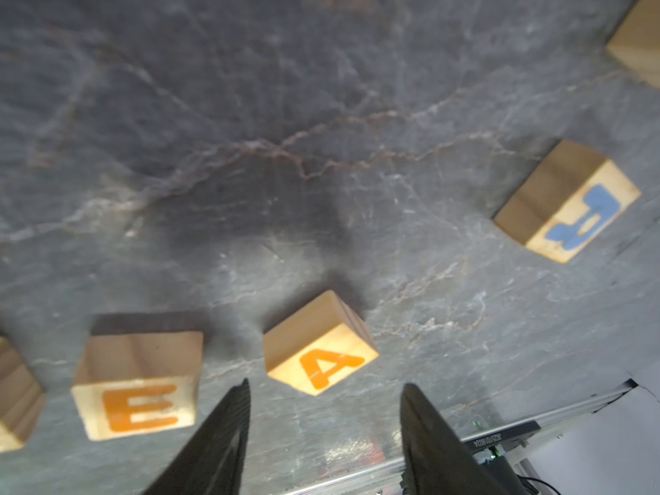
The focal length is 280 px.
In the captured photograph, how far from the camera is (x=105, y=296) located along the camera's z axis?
0.228 feet

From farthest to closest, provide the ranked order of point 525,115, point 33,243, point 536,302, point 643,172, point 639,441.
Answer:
point 639,441, point 536,302, point 643,172, point 525,115, point 33,243

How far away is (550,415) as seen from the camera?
38.5 cm

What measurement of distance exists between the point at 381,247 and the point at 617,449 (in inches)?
30.48

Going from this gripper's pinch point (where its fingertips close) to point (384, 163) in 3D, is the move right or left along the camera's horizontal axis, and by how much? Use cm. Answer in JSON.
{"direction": "right", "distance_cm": 1.9}

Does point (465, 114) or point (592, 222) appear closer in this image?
point (465, 114)

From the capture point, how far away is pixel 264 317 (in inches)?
3.67

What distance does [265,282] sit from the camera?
3.31 inches

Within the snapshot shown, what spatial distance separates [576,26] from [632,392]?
698mm

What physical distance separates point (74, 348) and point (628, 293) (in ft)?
0.944

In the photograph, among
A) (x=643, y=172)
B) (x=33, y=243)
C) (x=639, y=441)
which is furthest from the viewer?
(x=639, y=441)

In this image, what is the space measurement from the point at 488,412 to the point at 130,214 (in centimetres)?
32.2

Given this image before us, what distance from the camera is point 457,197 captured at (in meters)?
0.088

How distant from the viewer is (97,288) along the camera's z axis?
0.221 feet

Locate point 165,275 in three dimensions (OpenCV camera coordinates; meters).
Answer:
(-0.044, 0.007, 0.071)

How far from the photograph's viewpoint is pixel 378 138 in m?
0.067

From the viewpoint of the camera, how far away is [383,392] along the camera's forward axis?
0.536 feet

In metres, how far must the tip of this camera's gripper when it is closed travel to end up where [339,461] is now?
0.166

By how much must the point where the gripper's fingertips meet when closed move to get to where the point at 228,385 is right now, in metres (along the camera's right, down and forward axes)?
(-0.037, 0.003, 0.015)

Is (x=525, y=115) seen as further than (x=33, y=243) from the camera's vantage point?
Yes

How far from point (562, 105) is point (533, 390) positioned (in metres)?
0.282

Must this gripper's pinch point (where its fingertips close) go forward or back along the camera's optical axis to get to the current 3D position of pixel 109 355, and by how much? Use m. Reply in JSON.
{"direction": "back", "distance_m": 0.022}

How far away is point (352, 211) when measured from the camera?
0.078 meters

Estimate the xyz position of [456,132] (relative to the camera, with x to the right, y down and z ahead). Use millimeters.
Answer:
(32, -28, 73)

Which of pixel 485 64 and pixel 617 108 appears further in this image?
pixel 617 108

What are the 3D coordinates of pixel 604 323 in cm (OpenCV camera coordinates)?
(19.8, 5.1, 21.2)

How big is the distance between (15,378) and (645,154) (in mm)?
210
